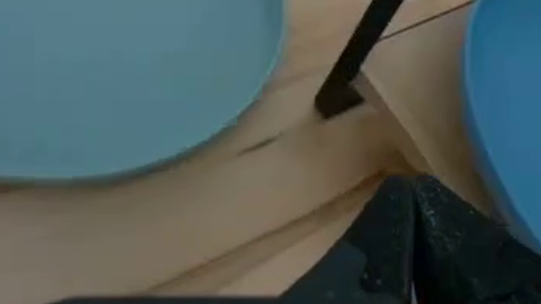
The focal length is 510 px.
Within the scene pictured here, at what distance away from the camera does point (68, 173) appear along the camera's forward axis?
198 millimetres

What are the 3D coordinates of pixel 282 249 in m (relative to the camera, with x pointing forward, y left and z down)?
(0.223, -0.006, 0.041)

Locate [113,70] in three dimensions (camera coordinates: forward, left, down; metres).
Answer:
(0.237, 0.067, -0.036)

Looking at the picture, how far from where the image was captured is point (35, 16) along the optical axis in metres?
0.24

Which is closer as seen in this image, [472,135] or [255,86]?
[472,135]

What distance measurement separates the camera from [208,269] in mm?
213

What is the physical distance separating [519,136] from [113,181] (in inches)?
6.57

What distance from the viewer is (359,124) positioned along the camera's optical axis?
0.26 m

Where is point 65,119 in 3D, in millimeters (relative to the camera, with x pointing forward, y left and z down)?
(221, 80, -13)

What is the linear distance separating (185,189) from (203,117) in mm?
31

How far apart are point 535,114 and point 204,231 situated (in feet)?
0.49

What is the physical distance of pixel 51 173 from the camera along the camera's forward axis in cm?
19.7

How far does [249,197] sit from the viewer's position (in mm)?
229

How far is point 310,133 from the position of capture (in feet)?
0.82

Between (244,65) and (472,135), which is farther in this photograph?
(244,65)

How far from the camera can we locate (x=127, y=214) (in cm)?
21.5

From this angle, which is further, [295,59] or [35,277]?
[295,59]

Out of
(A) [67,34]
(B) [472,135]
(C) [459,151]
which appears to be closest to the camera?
(B) [472,135]

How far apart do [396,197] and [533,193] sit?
13.1cm

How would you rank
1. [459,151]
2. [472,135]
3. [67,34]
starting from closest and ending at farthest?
[472,135] → [459,151] → [67,34]

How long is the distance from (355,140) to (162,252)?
0.337 feet

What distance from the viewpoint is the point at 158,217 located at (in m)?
0.22

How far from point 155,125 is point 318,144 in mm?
74
